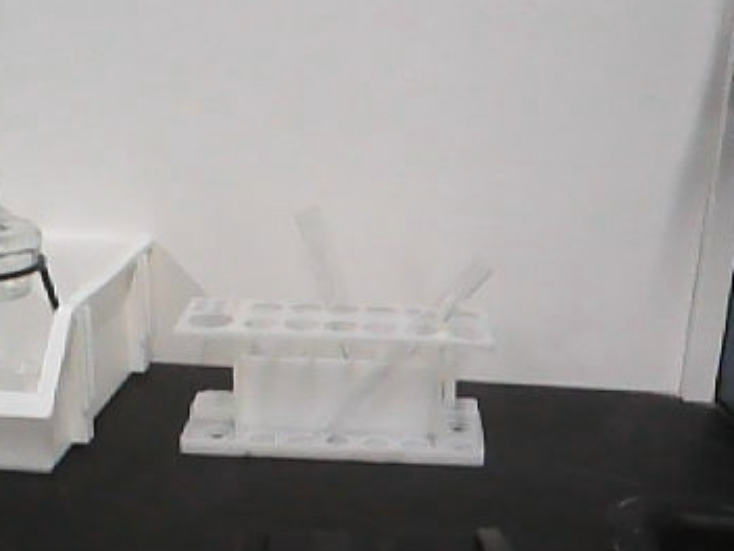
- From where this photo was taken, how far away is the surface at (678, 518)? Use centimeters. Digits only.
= 67.6
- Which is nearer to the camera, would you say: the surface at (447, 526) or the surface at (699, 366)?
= surface at (447, 526)
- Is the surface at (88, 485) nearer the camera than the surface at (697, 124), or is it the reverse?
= surface at (88, 485)
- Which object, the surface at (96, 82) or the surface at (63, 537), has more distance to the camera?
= surface at (96, 82)
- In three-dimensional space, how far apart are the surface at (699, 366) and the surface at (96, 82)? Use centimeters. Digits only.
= 54.2
